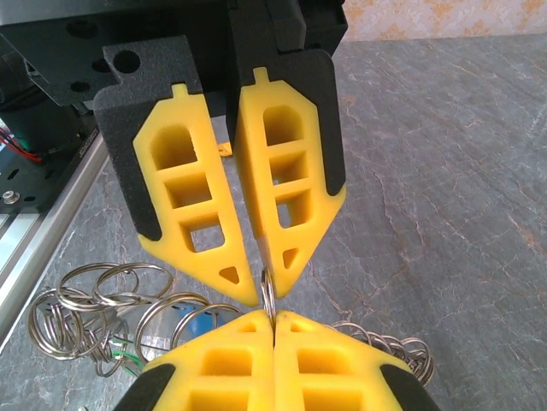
the surface at (x=397, y=138) to the surface at (x=169, y=384) dist: 0.351 m
camera-nearest of the surface at (x=169, y=384) and the surface at (x=397, y=138): The surface at (x=169, y=384)
the surface at (x=407, y=300) z-depth: 0.238 m
depth difference (the surface at (x=502, y=73) farther than the surface at (x=516, y=285)): 0.197 m
